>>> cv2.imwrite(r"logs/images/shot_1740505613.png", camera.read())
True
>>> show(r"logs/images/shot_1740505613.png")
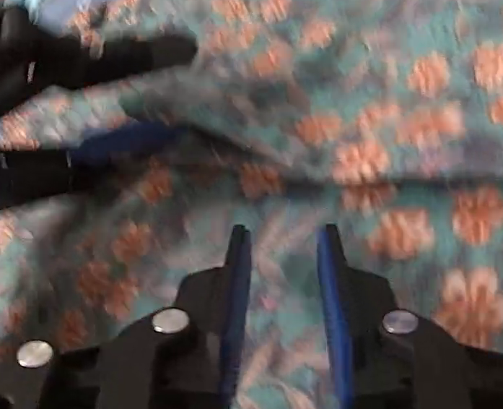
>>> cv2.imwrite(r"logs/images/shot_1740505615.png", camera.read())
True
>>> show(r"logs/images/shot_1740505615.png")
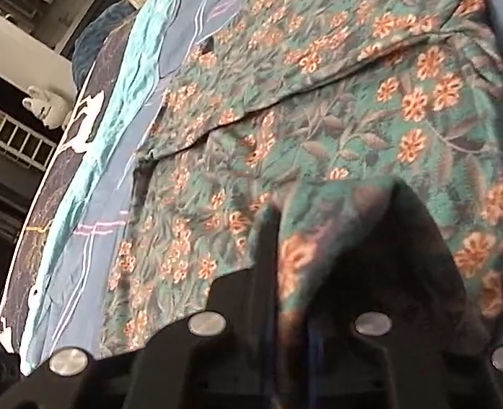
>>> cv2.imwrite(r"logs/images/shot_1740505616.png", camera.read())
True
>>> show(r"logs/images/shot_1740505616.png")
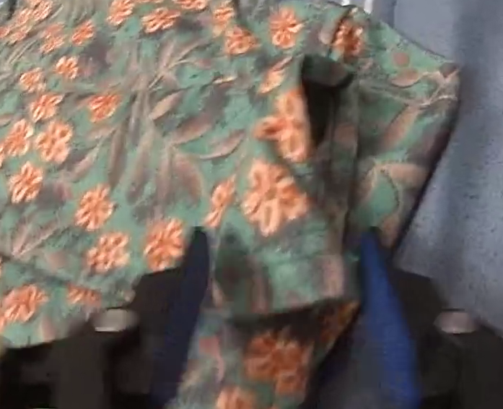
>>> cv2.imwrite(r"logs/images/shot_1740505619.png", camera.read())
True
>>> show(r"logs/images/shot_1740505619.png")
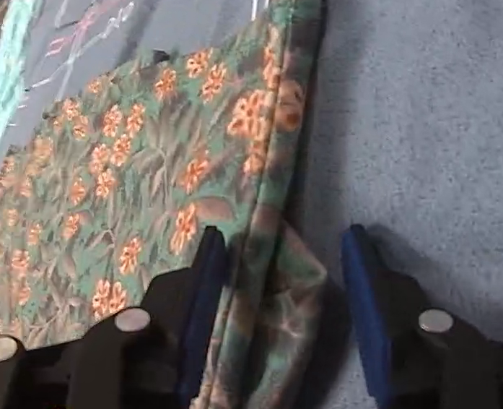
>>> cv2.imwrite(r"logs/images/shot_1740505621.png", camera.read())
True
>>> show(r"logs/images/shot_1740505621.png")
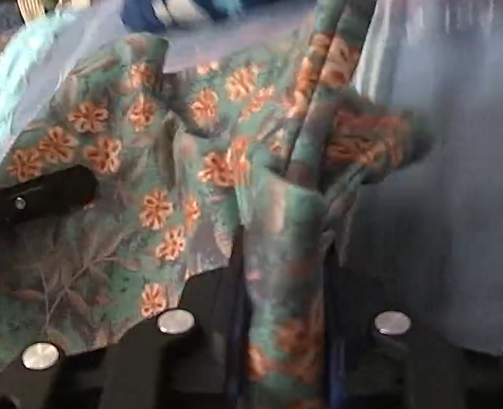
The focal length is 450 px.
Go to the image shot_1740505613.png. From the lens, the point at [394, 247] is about 12.5 centimeters away.
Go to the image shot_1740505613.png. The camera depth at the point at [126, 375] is 7.0 centimeters.
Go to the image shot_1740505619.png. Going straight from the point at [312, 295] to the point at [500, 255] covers 5.0 centimeters.
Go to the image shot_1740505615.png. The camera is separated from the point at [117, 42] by 109.0 centimeters.
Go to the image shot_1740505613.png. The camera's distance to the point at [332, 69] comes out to 17.5 centimeters.
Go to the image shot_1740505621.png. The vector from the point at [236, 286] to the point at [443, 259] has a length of 10.9 centimeters.
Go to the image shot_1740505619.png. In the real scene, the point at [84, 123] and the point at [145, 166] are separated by 10.3 centimeters, point to point.
